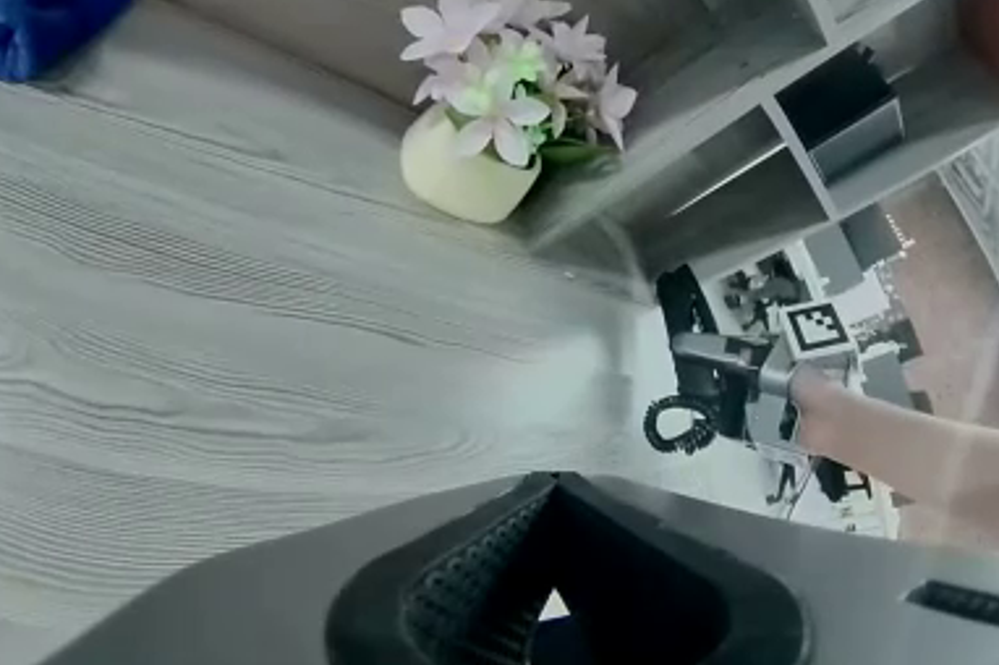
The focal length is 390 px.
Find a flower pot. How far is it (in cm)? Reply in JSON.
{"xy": [477, 189], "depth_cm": 34.8}
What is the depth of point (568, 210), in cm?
39.0
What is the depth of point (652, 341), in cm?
53.7
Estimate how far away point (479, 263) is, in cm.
37.1
